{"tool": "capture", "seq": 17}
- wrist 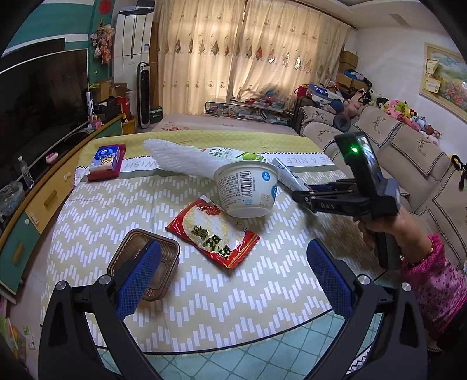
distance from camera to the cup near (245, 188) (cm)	21.5
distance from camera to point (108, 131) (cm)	150.9
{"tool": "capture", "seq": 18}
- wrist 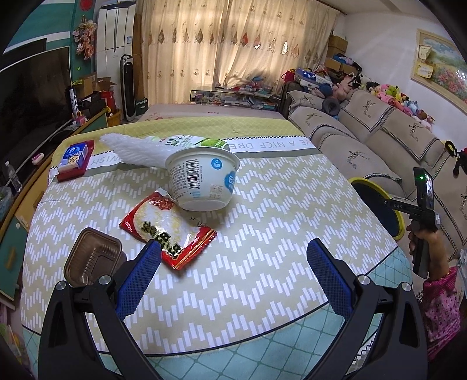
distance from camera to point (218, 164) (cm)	19.3
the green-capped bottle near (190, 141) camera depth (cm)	26.5
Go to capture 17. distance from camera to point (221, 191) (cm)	23.6
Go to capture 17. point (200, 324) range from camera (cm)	14.5
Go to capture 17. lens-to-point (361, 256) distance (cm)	22.9
